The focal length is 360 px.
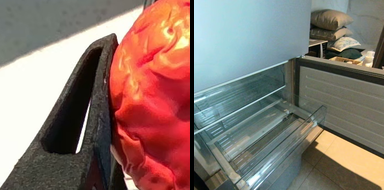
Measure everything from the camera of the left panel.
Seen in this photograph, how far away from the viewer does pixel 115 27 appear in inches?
9.67

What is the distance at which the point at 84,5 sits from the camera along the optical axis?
0.874 feet

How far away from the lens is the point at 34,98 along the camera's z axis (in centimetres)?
25.0

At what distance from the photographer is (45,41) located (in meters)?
0.266

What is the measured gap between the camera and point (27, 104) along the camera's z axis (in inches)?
9.83
